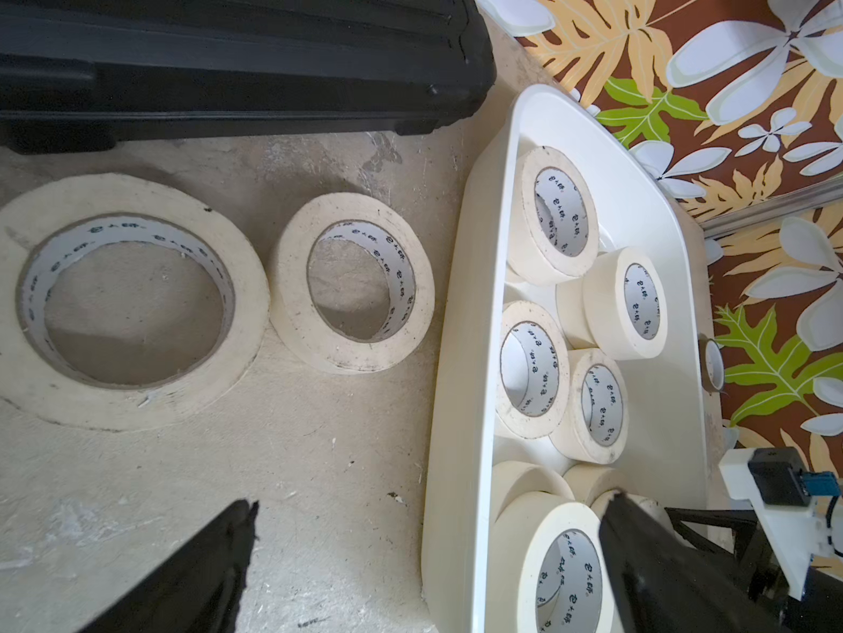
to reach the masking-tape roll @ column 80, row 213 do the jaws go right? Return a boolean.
False

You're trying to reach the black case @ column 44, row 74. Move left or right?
left

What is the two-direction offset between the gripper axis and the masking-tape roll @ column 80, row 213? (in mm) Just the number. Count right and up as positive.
[-164, 53]

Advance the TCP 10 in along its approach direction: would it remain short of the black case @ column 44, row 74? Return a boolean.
False

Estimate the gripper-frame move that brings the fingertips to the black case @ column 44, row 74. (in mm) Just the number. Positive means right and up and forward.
[-156, 104, 107]

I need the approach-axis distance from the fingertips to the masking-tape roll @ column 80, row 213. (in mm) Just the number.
106

